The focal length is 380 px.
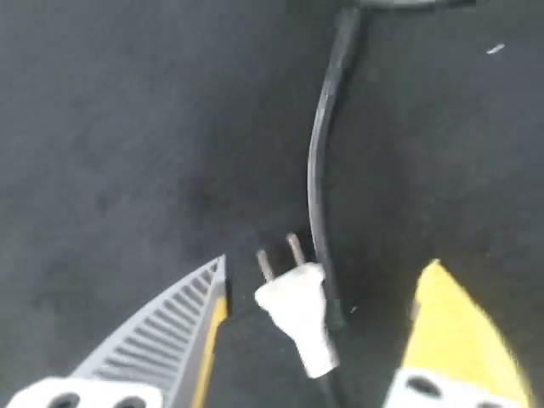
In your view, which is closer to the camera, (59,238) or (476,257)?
(476,257)

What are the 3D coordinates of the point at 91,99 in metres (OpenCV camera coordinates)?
(-0.084, -0.049, 0.181)

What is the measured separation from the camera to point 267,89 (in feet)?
0.555

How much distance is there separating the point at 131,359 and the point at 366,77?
13.5cm

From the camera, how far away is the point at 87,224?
7.12 inches

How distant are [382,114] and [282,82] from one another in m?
0.045

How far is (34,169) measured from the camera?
18.6cm

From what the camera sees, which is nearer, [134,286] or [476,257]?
[476,257]

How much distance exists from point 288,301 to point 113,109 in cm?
11.9

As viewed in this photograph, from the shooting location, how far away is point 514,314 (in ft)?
0.494

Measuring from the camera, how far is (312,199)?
0.526 ft

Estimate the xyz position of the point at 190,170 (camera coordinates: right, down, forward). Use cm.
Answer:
(-3.6, -1.5, 17.4)

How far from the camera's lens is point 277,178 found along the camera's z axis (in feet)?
0.552

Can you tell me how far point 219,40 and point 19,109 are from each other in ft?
0.341

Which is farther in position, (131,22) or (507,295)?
(131,22)

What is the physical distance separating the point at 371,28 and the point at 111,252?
5.92 inches

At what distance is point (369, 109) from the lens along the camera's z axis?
16.1 cm

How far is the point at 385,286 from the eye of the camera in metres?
0.158

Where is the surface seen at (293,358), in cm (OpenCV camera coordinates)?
(1.0, 6.7, 16.5)

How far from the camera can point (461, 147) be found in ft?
0.509

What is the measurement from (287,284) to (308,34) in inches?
4.18
